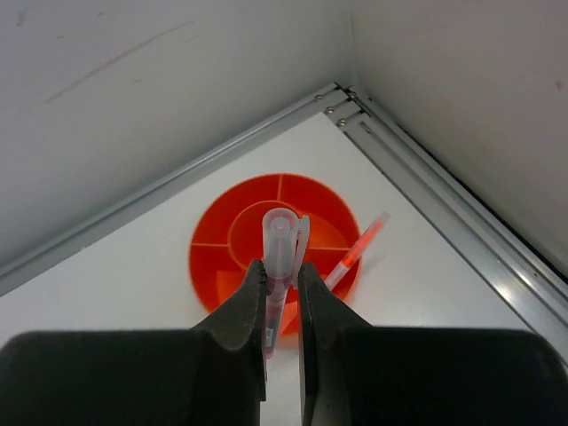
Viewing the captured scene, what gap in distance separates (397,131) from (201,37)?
0.276 metres

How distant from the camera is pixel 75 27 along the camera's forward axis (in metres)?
0.322

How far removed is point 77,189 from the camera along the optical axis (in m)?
0.443

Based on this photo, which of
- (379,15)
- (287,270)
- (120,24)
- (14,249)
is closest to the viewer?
(287,270)

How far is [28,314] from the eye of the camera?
400 millimetres

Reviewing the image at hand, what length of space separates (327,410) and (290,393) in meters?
0.294

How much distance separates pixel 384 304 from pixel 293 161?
209 mm

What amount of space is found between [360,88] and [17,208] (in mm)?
497

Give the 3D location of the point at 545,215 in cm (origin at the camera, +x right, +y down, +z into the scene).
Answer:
(26.6, 0.0, 35.7)

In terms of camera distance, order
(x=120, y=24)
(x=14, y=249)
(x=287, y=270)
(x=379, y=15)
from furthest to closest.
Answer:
1. (x=14, y=249)
2. (x=379, y=15)
3. (x=120, y=24)
4. (x=287, y=270)

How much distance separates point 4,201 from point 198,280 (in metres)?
0.291

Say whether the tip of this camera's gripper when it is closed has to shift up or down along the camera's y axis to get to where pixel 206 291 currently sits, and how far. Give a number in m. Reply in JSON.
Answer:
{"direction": "down", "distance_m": 0.041}

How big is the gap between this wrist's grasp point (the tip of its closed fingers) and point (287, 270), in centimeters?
2.7

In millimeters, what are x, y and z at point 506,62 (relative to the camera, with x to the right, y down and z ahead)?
(192, -134, 303)

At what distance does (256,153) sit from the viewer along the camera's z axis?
0.465 meters

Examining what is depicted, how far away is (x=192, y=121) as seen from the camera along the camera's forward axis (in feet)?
1.512

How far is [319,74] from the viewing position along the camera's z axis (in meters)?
0.516

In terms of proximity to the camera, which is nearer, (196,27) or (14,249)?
(196,27)

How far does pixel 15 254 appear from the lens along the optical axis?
0.464 meters

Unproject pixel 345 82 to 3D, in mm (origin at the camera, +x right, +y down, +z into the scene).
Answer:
(89, -207, 541)

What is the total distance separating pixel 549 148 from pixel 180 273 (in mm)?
390

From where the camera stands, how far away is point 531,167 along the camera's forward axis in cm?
34.0

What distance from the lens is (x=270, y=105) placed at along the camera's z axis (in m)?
0.509

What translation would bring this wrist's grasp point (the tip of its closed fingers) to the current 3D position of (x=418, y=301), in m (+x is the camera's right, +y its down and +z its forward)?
(0.131, 0.062, 0.197)

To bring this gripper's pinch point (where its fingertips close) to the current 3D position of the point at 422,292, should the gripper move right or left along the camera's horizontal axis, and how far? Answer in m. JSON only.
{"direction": "right", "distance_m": 0.136}

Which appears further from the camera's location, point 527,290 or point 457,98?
point 457,98

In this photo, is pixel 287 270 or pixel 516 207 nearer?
pixel 287 270
